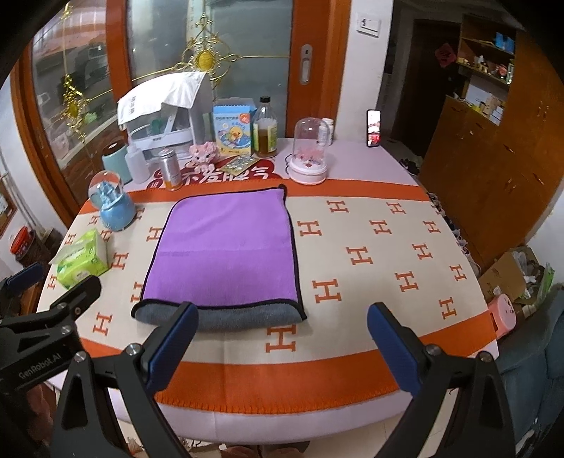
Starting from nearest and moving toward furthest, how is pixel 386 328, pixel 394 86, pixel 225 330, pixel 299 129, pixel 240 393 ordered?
pixel 386 328 < pixel 240 393 < pixel 225 330 < pixel 299 129 < pixel 394 86

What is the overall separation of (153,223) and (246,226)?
0.24 meters

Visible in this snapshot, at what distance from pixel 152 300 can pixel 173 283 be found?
59 millimetres

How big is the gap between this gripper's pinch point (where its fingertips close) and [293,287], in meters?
0.25

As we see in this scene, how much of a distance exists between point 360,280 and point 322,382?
20.1 cm

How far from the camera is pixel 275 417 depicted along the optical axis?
9.25 inches

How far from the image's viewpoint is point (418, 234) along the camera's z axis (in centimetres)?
47.6

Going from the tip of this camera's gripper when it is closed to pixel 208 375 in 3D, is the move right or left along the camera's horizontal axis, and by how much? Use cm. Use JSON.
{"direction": "left", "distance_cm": 11.4}

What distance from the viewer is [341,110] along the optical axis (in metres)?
0.70

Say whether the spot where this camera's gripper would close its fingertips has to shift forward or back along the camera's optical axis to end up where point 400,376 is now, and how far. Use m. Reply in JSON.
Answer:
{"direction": "back", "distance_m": 0.057}

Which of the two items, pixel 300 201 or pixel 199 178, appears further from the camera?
pixel 199 178

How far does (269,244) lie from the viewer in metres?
0.43

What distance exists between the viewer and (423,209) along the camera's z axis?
542 mm

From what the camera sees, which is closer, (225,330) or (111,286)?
(225,330)

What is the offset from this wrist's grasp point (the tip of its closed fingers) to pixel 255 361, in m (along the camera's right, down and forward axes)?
(-0.043, 0.143, 0.162)

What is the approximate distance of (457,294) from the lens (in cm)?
36.4

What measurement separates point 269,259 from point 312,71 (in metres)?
0.69

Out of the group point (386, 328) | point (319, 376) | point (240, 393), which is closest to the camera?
point (386, 328)

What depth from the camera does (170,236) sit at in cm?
43.0

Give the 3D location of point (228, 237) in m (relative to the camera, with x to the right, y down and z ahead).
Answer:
(-0.112, -0.011, 0.436)

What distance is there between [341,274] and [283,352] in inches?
7.15

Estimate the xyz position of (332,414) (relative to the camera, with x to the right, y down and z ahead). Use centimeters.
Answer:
(7.4, 25.3, 23.8)

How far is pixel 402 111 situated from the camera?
2.45 meters

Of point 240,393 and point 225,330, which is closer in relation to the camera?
point 240,393

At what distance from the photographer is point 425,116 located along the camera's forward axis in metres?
2.00

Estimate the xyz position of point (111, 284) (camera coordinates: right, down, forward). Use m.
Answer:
(-0.366, 0.089, 0.348)

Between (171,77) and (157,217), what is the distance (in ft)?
1.48
